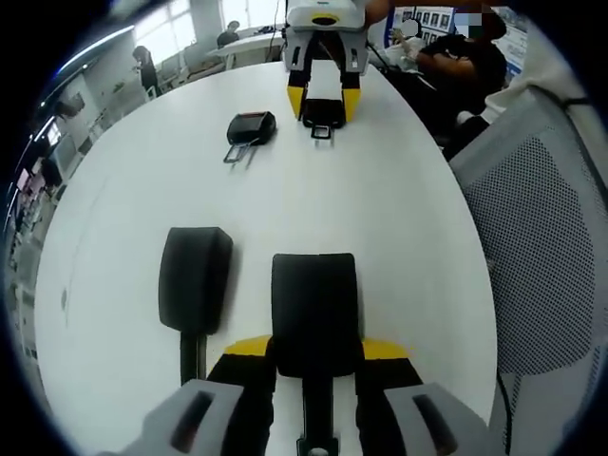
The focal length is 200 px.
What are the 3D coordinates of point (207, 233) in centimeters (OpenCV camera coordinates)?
(-7.1, -0.6, 12.3)

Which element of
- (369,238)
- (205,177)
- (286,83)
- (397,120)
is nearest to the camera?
(369,238)

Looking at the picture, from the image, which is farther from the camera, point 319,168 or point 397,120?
point 397,120

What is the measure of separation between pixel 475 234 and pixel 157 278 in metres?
0.308

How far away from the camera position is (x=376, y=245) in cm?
15.2

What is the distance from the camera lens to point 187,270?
0.365 ft

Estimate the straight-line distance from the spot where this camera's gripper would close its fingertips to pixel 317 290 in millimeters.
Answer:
34

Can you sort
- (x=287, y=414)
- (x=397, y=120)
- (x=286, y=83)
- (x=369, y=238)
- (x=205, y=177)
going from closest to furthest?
(x=287, y=414)
(x=369, y=238)
(x=205, y=177)
(x=397, y=120)
(x=286, y=83)

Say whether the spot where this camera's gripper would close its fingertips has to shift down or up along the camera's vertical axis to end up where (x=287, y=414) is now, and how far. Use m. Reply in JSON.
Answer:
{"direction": "down", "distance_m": 0.057}

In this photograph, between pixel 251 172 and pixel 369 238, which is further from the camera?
pixel 251 172

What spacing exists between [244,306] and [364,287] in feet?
0.282

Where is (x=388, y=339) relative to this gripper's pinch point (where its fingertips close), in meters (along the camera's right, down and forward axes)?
(0.049, 0.009, 0.006)

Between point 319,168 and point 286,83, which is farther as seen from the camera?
point 286,83

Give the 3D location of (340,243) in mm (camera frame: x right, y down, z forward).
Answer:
(22, 1, 152)

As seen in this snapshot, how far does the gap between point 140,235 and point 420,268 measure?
268 millimetres

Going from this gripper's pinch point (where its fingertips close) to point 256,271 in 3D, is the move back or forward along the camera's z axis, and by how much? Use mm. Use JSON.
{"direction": "forward", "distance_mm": 26}

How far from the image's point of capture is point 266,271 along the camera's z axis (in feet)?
0.466

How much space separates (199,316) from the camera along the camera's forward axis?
0.104m

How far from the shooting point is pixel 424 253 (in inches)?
5.87

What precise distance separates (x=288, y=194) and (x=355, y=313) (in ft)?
0.374

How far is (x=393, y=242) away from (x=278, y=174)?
0.394 ft

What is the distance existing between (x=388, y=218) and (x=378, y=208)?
12 mm

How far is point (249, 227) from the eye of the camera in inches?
6.18

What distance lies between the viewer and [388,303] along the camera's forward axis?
0.435ft

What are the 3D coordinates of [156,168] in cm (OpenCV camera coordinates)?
(-20.8, -9.9, 19.5)

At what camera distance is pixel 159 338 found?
115 millimetres

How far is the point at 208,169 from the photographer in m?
0.187
